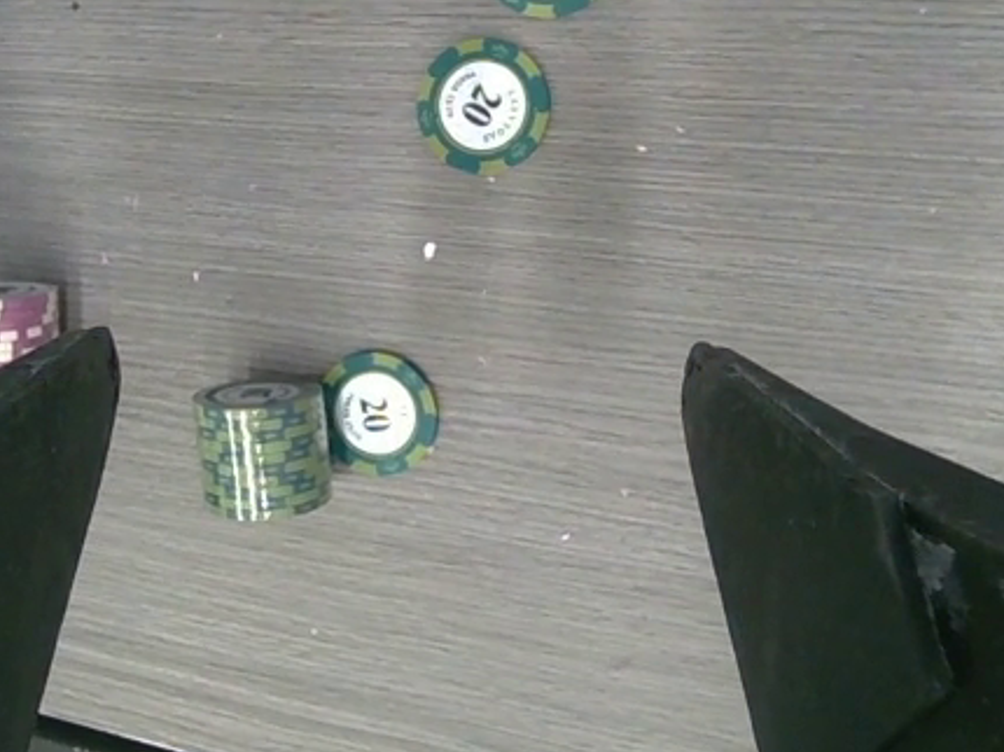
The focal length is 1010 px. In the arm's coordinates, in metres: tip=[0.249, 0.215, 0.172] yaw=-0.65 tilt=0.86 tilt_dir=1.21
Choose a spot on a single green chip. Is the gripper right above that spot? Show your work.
Single green chip: pixel (379, 409)
Where the gripper would land: (568, 275)
Error right in the picture ≈ -0.059 m
Error up in the picture ≈ -0.043 m
Picture right, in the arm's axes = (cos(yaw), sin(yaw)) = (cos(-0.65), sin(-0.65)) = (0.796, -0.605)
Picture up, in the arm's axes = (-sin(yaw), cos(yaw)) = (0.605, 0.796)
Move = error right * picture right + error up * picture up = -0.059 * (0.796, -0.605) + (-0.043) * (0.605, 0.796) = (-0.073, 0.001) m
Target = tip + move = (0.249, 0.215) + (-0.073, 0.001) = (0.176, 0.216) m
Distance to move = sqrt((-0.073)^2 + 0.001^2) = 0.073 m
Lined up (within 0.02 m)? 0.073 >= 0.02, so no
